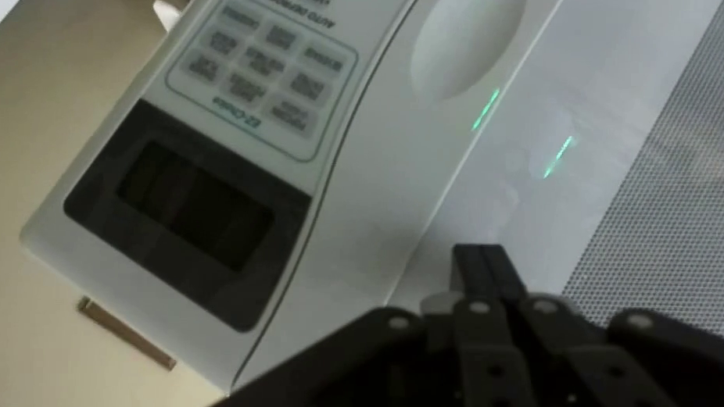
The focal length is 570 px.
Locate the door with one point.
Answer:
[720,194]

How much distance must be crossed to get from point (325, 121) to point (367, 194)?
0.030m

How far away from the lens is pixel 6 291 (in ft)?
7.013

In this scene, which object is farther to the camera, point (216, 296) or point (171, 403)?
point (171, 403)

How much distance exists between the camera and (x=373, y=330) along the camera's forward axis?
0.374ft

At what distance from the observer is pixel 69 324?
214.4 cm

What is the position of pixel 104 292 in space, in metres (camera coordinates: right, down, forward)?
(-0.086, 0.030, 0.193)

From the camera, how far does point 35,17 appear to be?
7.264 feet

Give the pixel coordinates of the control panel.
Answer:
[252, 76]

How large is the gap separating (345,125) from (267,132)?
2.8 centimetres

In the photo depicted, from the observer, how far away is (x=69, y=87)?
7.212 feet

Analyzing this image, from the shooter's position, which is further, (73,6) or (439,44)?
(73,6)

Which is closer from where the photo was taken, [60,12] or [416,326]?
[416,326]

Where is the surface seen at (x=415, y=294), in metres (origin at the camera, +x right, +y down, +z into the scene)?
(0.017, 0.029, 0.183)

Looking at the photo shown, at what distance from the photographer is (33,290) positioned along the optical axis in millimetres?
2143

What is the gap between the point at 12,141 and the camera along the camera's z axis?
7.126ft

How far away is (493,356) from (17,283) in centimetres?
243.4

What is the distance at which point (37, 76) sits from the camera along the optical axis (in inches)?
86.41

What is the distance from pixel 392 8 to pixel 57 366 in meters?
2.335
